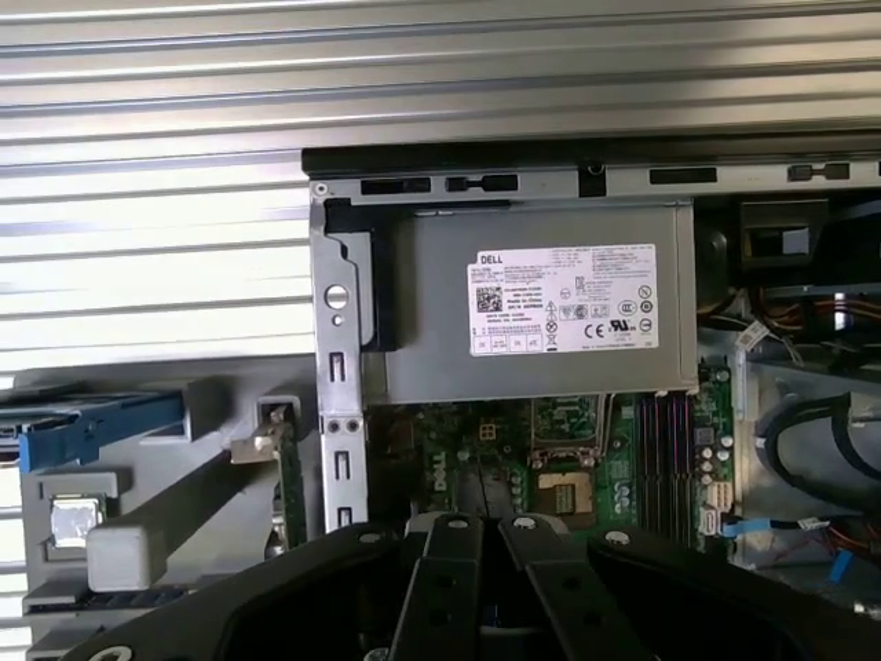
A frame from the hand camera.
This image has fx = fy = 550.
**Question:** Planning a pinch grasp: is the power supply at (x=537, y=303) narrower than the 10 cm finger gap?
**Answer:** Yes

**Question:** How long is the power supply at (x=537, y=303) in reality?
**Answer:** 12 cm

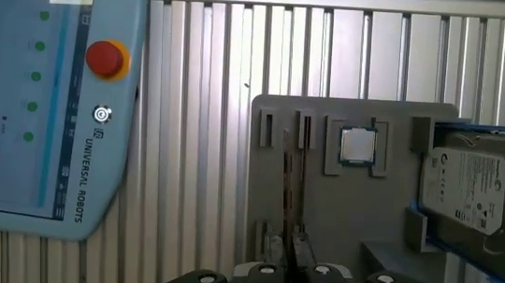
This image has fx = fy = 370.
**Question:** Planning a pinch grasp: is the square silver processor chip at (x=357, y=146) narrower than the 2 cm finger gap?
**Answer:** No

